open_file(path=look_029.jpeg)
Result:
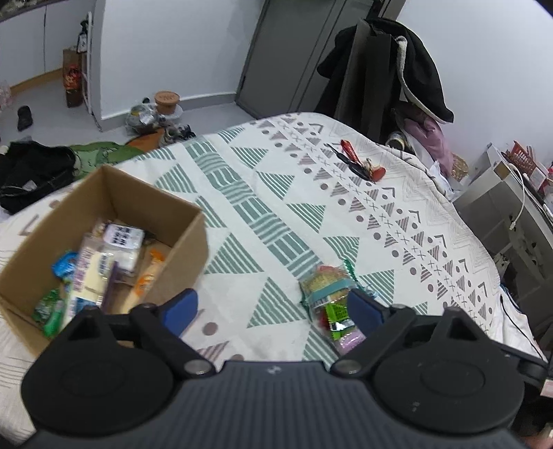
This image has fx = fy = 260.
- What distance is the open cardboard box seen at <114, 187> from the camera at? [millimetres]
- 261 mm.
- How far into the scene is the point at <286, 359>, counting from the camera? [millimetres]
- 258 mm.
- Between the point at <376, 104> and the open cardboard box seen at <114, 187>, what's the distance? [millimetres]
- 680 mm.
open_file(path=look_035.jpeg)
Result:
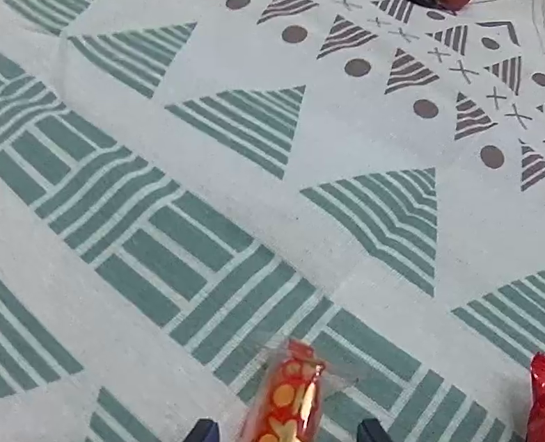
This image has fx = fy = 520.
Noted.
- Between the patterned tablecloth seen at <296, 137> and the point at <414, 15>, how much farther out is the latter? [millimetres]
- 107 mm.
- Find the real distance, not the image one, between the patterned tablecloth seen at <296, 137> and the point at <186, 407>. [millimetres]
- 137 mm.
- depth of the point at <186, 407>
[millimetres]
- 162 mm.
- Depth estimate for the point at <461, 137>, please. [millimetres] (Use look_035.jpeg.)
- 269 mm.
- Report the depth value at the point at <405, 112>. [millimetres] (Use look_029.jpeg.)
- 751 mm.
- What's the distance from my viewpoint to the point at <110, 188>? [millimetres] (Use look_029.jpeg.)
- 267 mm.
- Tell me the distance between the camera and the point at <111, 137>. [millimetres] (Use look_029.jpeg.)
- 1045 mm.
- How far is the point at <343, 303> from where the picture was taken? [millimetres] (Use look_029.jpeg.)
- 284 mm.
